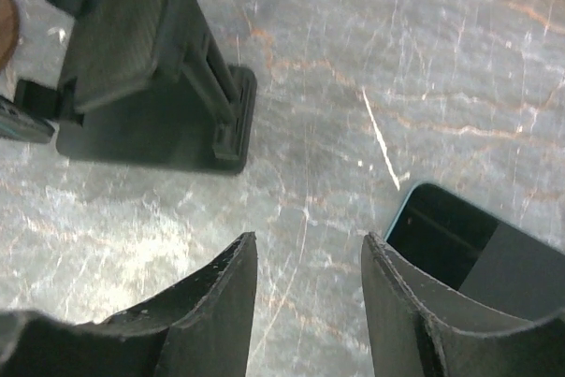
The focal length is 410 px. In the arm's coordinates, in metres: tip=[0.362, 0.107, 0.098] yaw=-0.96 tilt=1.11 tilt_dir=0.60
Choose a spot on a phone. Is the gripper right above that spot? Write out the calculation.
Phone: pixel (468, 249)
Spot straight below the gripper: (307, 257)
Error right in the image ≈ 0.091 m
Error up in the image ≈ 0.003 m
Image right, in the arm's axes = (cos(yaw), sin(yaw)) = (cos(-0.96), sin(-0.96)) = (0.574, -0.819)
Image up, in the arm's axes = (-sin(yaw), cos(yaw)) = (0.819, 0.574)
Move = error right · image right + error up · image up = 0.091 · (0.574, -0.819) + 0.003 · (0.819, 0.574) = (0.055, -0.073) m
Target = tip + move = (0.362, 0.107) + (0.055, -0.073) = (0.417, 0.034) m
Length of the move = √(0.055² + (-0.073)²) = 0.091 m
Lined up (within 0.02 m)? 0.091 ≥ 0.02, so no
